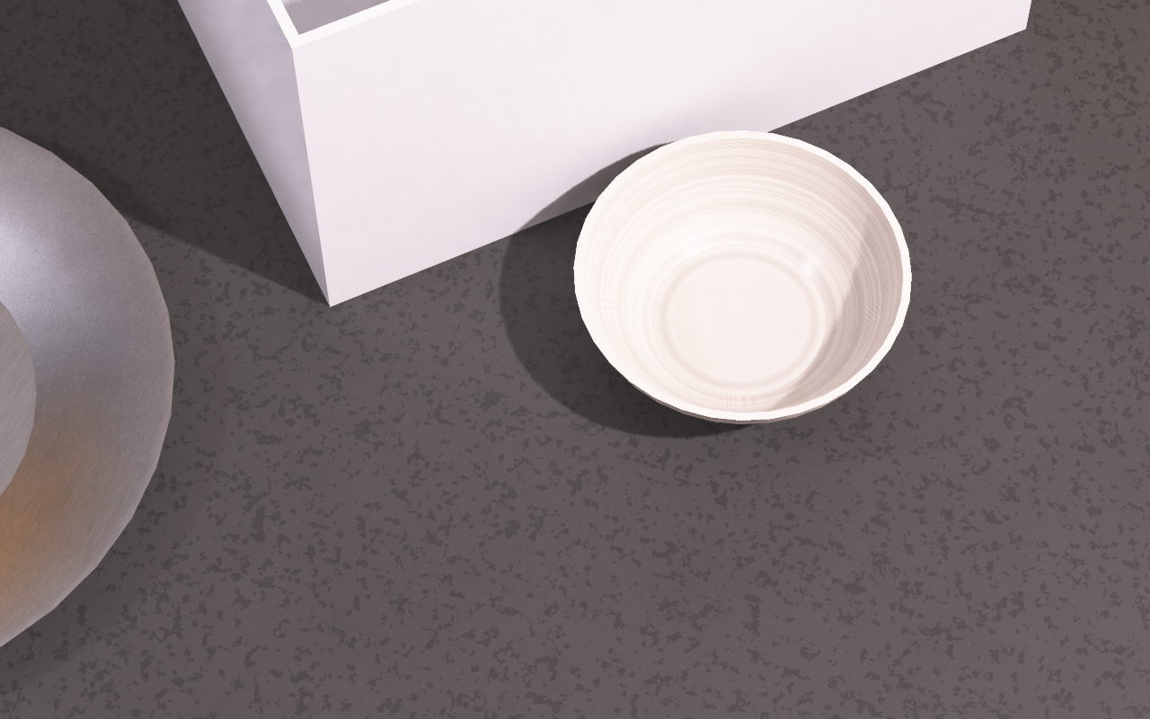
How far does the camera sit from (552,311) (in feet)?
3.987

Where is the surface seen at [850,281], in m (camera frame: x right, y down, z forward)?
(0.103, -0.029, 1.206)

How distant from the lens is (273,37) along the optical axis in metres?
1.096

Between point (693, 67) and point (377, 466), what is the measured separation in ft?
0.616

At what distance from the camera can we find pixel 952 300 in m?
1.216

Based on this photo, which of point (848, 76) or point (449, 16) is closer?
point (449, 16)

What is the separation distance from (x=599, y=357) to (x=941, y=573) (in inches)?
6.00

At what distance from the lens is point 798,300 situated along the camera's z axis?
1.212 m

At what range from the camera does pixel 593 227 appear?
1.189 meters

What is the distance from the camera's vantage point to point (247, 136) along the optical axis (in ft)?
4.097

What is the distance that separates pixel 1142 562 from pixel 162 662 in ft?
1.162

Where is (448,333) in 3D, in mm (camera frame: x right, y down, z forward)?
(-48, -10, 1211)

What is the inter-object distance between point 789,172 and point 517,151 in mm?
106

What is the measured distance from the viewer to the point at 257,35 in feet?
3.700

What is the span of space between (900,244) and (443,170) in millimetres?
170

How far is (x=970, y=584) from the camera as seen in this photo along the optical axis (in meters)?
1.158

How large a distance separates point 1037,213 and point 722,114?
0.417 feet

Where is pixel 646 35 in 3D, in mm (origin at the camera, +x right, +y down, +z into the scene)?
(26, -117, 1158)

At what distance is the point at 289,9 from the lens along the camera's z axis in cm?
128.1
